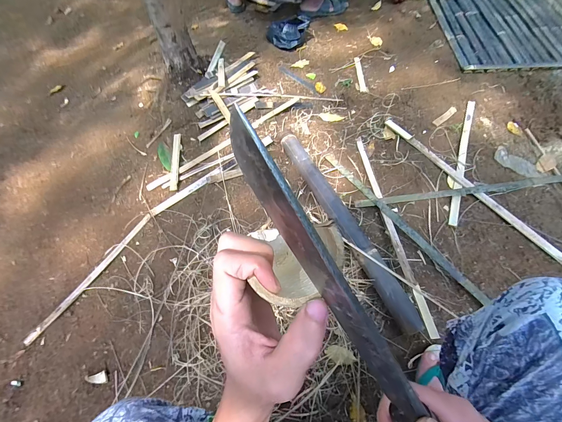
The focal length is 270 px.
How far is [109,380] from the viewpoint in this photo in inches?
28.16

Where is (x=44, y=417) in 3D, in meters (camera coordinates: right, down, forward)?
(-0.584, 0.508, 0.677)

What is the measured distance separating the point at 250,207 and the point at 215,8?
164.3 cm

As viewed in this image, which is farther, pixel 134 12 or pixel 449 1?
pixel 134 12

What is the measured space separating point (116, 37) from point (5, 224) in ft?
4.296

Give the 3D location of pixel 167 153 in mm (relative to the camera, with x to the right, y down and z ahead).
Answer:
(-425, -215, 1026)

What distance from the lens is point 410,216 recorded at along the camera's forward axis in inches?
34.49

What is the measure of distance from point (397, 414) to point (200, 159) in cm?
95.8

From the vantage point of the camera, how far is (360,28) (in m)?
1.526

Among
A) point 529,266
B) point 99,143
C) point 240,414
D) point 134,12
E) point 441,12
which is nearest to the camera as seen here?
point 240,414

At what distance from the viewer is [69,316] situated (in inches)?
31.68

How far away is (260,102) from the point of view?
1.065m

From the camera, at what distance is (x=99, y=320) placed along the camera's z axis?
79.0cm

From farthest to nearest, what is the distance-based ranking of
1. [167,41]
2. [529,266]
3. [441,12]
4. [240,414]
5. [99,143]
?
[441,12]
[99,143]
[167,41]
[529,266]
[240,414]

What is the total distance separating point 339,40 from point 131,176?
4.108 ft

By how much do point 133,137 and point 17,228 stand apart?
0.518 m

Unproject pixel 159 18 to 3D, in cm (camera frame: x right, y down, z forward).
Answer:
(-41.1, -64.9, 92.8)

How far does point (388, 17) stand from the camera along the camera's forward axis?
5.133 feet

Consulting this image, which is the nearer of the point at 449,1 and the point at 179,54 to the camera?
the point at 179,54

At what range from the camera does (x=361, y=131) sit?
1.079 m

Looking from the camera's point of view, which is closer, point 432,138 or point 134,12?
point 432,138

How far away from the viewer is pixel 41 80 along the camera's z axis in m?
1.487

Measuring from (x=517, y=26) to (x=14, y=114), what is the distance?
8.379 ft
